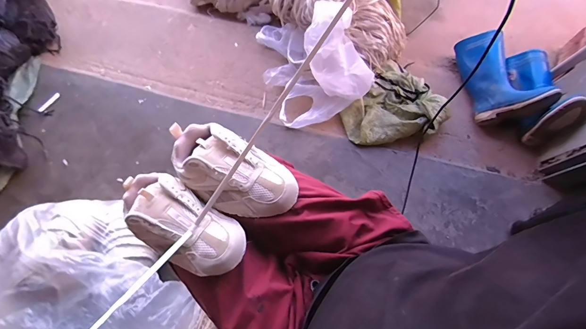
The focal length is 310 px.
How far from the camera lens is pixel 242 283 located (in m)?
0.48

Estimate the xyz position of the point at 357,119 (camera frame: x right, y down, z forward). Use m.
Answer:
(0.215, -0.151, 1.036)

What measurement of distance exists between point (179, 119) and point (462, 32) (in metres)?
1.11

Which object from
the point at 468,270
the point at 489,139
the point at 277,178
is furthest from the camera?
the point at 489,139

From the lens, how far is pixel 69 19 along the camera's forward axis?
1.26 m

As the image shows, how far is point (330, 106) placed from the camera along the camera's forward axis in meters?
1.06

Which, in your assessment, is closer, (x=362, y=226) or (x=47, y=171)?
(x=362, y=226)

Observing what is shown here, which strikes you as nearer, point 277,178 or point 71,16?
point 277,178

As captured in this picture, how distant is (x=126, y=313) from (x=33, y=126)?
81.2 cm

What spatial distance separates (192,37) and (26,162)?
727mm

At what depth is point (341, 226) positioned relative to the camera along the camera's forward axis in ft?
1.66

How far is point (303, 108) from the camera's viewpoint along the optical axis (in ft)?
3.55

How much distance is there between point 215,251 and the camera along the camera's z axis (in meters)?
0.46

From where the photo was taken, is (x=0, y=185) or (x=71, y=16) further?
(x=71, y=16)

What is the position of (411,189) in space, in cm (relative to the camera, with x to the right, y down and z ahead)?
(37.3, 7.8, 97.4)

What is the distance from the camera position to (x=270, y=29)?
1.18 m

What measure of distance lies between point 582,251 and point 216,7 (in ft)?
4.48

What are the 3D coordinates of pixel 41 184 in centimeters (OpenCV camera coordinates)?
(-83.4, 6.5, 102.7)

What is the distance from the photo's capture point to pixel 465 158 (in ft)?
3.26

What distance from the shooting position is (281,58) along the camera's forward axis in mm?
1167

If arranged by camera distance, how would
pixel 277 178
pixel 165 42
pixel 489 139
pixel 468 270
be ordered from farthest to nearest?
pixel 165 42, pixel 489 139, pixel 277 178, pixel 468 270

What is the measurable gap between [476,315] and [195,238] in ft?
1.21

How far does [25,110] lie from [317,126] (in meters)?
1.03
